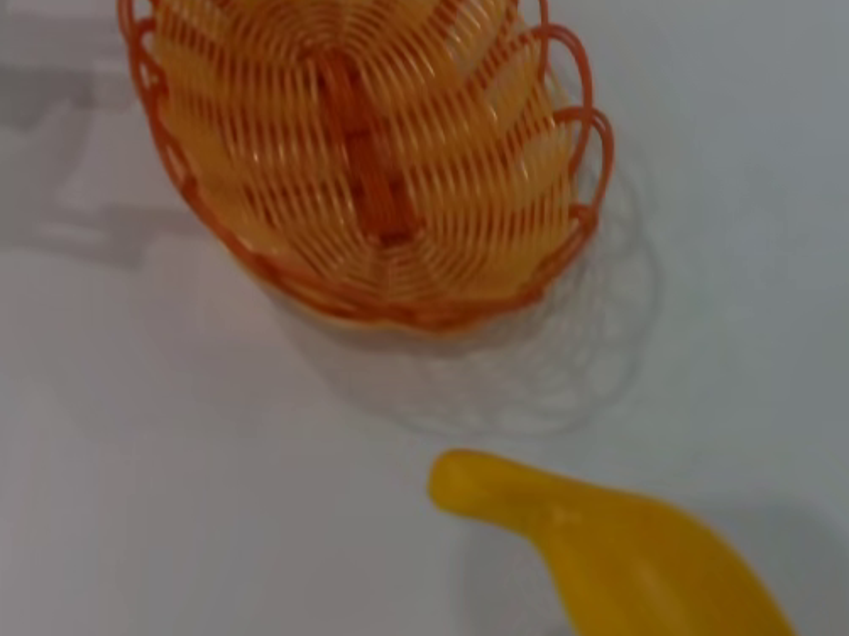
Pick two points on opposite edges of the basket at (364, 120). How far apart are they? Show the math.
True size: about 12.3 cm
Edges: (147, 113), (602, 113)
Apparent size = 602 - 147 = 455 px
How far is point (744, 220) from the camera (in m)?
0.316
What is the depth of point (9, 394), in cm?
26.0
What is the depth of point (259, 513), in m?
0.251
